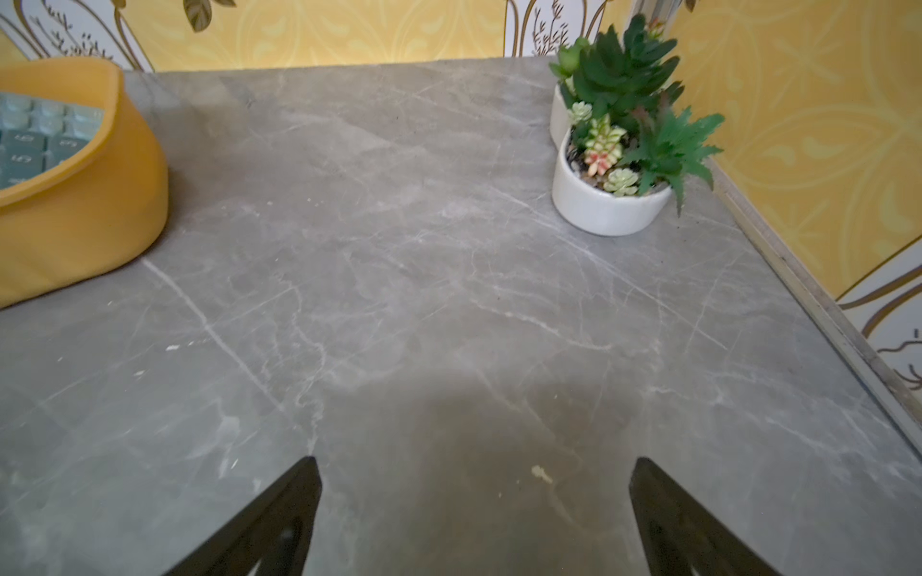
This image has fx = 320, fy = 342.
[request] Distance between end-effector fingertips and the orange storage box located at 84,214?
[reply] That's about 9.9 in.
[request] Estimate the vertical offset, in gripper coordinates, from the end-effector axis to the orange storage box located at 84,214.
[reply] Shift 1.6 in up.
